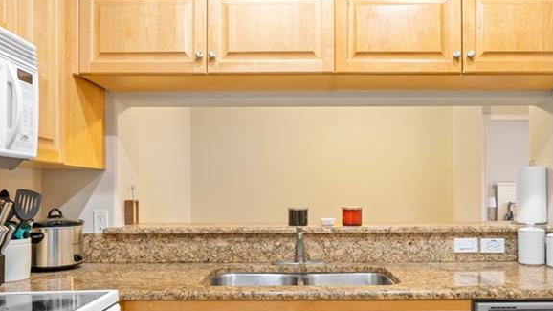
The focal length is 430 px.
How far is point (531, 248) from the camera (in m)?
1.995
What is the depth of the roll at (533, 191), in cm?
219.3
